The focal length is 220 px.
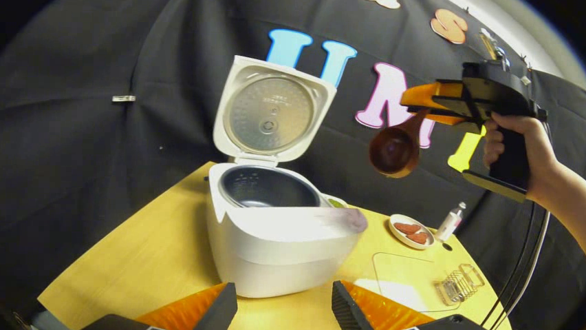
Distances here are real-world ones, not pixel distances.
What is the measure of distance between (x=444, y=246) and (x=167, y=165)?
122.5cm

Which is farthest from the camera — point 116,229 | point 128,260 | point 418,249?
point 418,249

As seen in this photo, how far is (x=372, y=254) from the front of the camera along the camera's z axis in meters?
0.535

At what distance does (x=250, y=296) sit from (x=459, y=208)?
2.719 feet

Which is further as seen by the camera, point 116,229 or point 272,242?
point 116,229

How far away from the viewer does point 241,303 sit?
290 millimetres

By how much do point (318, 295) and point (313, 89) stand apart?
0.488 metres

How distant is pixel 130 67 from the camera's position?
0.602m

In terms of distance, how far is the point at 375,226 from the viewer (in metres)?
0.706

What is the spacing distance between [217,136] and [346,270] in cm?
45.1

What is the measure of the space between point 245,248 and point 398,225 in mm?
685

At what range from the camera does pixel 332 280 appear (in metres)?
0.407

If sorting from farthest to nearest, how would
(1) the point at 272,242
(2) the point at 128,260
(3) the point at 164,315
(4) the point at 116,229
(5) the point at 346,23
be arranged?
(5) the point at 346,23
(4) the point at 116,229
(2) the point at 128,260
(1) the point at 272,242
(3) the point at 164,315

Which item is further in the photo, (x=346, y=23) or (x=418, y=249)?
(x=346, y=23)

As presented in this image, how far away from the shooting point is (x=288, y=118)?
49.2 centimetres

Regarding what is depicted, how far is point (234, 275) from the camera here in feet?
0.865

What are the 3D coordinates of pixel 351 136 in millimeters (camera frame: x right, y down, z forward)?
(221, -127, 812)

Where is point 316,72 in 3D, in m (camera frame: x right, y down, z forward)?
(0.089, -0.392, 0.753)

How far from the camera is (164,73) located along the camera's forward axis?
70.1 cm

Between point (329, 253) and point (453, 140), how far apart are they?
2.879ft

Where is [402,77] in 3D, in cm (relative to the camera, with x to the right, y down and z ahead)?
(43.4, -40.2, 73.1)

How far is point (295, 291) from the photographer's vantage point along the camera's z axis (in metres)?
0.321

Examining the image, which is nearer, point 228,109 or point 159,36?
point 228,109
